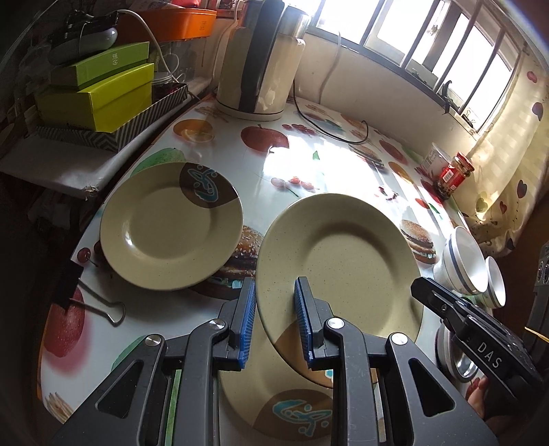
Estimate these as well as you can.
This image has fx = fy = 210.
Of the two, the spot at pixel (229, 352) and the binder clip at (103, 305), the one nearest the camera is the spot at pixel (229, 352).
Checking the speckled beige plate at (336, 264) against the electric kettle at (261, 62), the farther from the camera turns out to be the electric kettle.
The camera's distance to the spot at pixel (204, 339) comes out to 68 mm.
